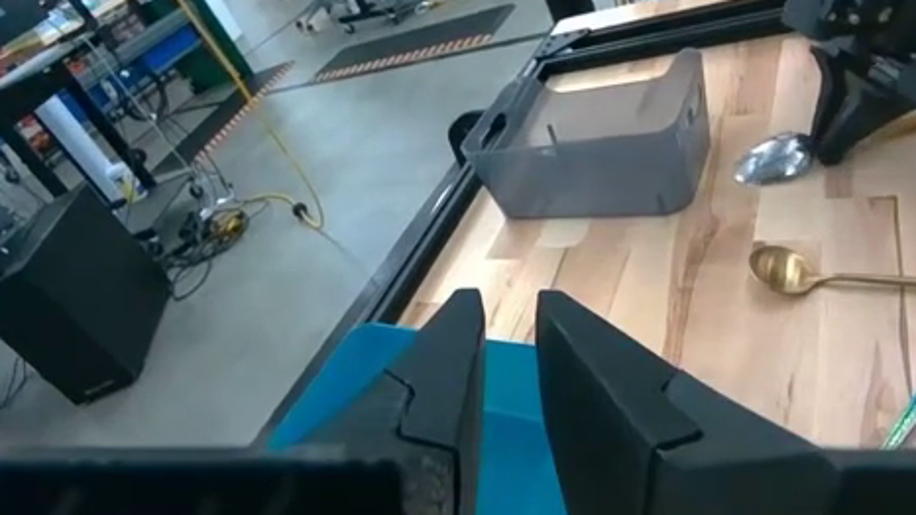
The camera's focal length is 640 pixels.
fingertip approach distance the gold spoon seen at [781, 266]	279 millimetres
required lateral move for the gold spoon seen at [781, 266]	Right
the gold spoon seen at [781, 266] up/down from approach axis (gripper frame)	Down: 124 millimetres
